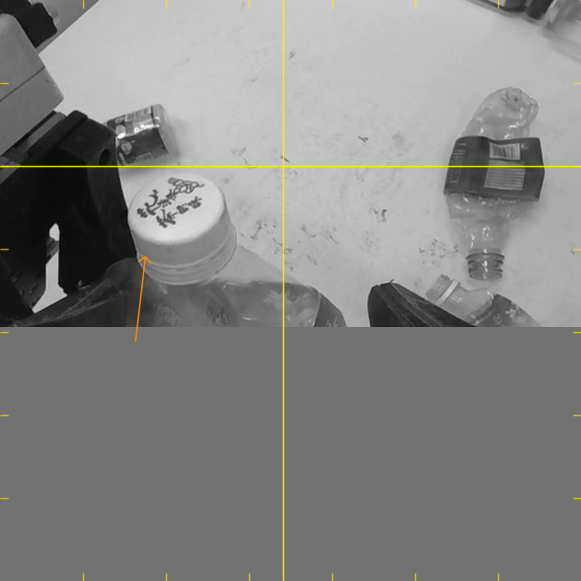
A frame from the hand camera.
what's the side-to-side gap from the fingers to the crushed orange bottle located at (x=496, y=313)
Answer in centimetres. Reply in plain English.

Taken left-right from the claw, the crushed orange bottle located at (x=496, y=313) is located 20.6 centimetres to the right.

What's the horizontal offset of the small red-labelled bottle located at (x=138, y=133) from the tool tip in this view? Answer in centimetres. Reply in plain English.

The lateral shift required before the jaws line up with the small red-labelled bottle located at (x=138, y=133) is 12.4 centimetres to the left.

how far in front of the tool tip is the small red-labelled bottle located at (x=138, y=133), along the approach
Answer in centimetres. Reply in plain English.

Along the tool axis, the small red-labelled bottle located at (x=138, y=133) sits beyond the tool tip by 33.4 centimetres.

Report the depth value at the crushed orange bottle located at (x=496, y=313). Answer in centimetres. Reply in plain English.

The camera is separated from the crushed orange bottle located at (x=496, y=313) by 39.8 centimetres.

